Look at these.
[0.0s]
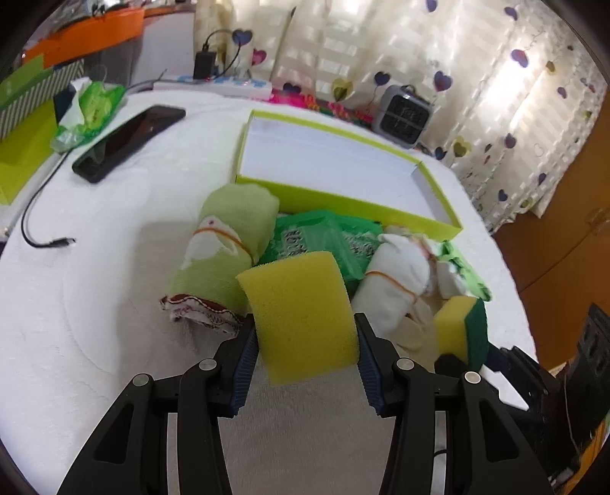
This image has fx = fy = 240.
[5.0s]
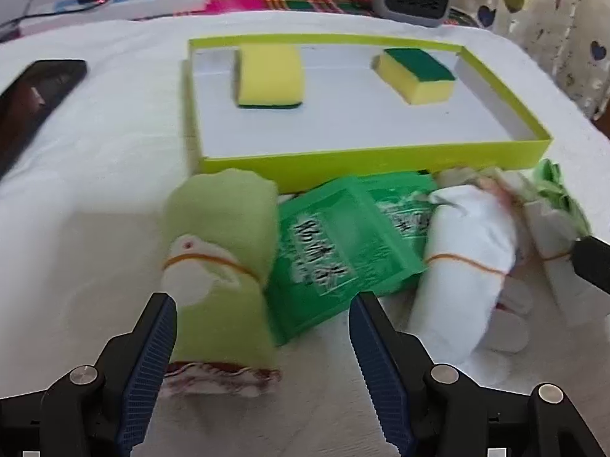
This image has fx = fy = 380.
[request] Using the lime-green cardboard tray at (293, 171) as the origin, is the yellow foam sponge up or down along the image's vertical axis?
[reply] up
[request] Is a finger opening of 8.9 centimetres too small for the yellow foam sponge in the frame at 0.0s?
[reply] no
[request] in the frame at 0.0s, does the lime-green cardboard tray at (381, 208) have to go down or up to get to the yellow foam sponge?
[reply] down
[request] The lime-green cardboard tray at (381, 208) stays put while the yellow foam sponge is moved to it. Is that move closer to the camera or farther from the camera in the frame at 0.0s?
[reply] farther
